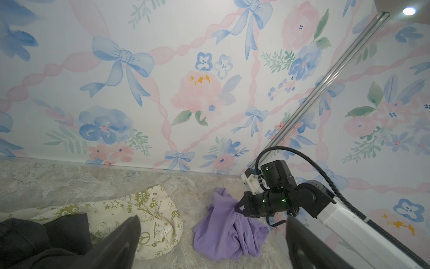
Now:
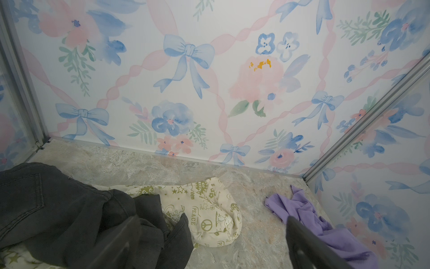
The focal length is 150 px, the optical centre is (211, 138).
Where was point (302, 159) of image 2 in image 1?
[241, 161]
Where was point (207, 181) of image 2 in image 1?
[149, 191]
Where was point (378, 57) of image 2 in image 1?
[289, 83]
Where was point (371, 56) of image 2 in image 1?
[285, 82]
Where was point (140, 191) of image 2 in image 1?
[59, 213]
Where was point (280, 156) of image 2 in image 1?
[222, 160]
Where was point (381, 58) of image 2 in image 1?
[291, 84]
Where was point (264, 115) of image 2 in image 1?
[206, 124]
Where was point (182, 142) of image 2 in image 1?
[120, 150]
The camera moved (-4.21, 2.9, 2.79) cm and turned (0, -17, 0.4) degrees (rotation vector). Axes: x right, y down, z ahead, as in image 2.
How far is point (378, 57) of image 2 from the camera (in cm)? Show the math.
In image 1: (289, 83)
Lens distortion: small, but non-square pixels can throw off triangulation
Depth by eye: about 51.9 cm
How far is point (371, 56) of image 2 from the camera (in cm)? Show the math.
In image 1: (285, 82)
Lens distortion: small, but non-square pixels can throw off triangulation
Depth by eye: about 51.3 cm
